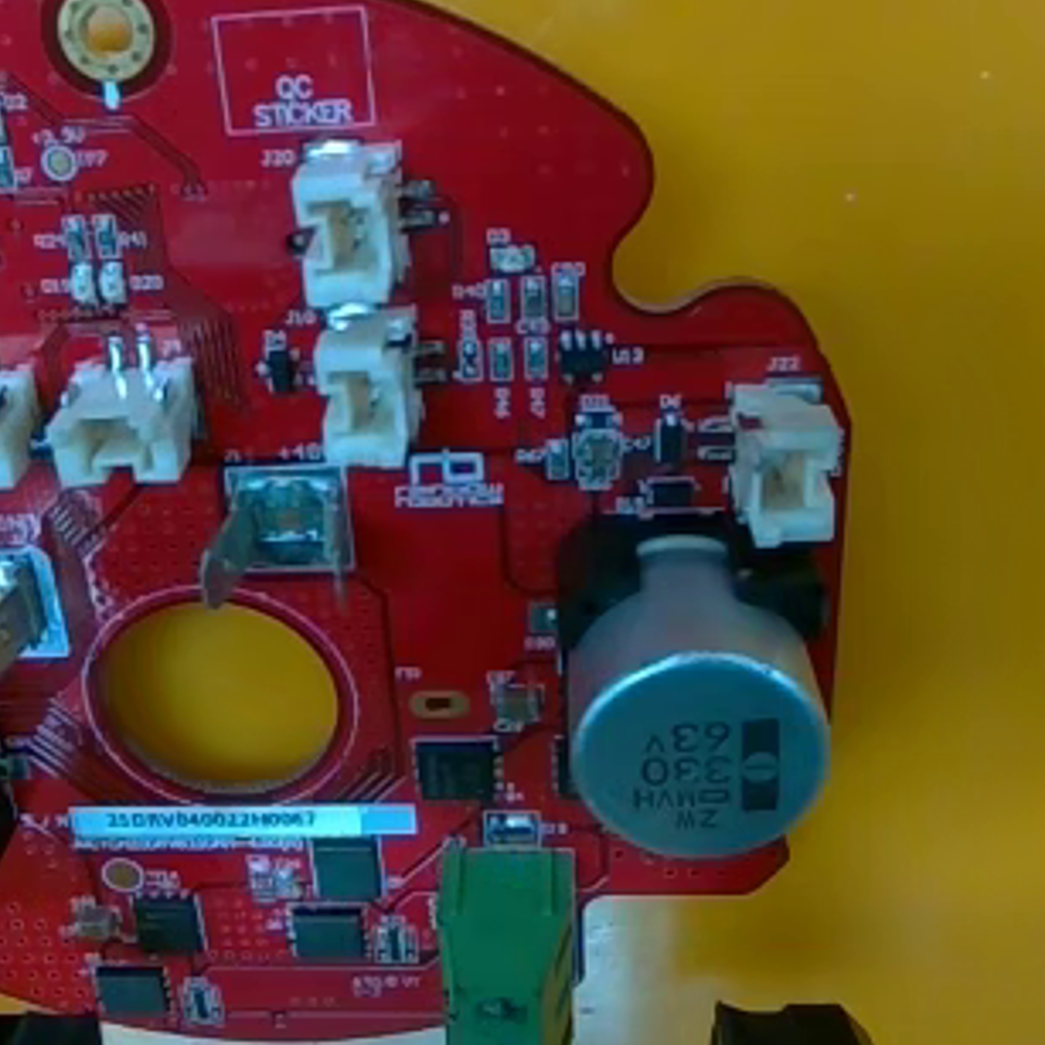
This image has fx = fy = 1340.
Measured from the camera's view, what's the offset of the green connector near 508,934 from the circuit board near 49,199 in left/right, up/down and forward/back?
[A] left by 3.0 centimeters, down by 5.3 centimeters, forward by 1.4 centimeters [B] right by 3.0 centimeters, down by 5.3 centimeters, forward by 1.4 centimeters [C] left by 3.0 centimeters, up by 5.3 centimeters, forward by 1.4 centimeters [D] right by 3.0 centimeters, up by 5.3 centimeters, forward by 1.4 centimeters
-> [B]
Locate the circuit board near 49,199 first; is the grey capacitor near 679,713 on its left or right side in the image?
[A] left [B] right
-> [B]
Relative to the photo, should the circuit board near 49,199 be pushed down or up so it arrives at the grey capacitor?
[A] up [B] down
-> [B]
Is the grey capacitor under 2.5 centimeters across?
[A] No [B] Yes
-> [B]
